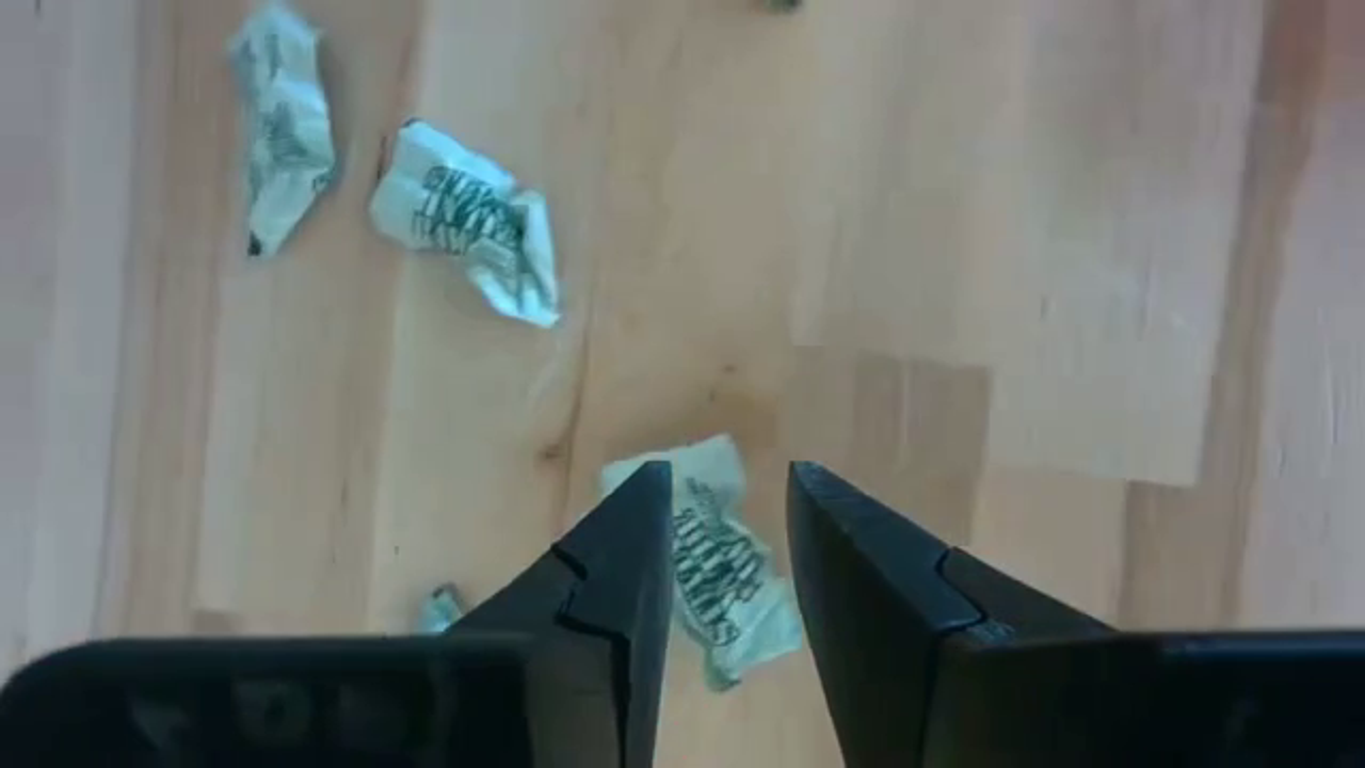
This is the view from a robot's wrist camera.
Operator: Hey, how wide's the stray packet at [453, 205]? A rough figure will do.
Robot: 0.02 m
Operator: What is the longest measurement of the stray packet at [453, 205]? A rough figure will do.
Robot: 0.04 m
Operator: How far is the crinkled packet at [271, 50] away from the stray packet at [453, 205]? A rough figure will do.
Robot: 0.05 m
Operator: What distance separates the stray packet at [453, 205] from the camera? A rough figure will do.
Robot: 0.14 m
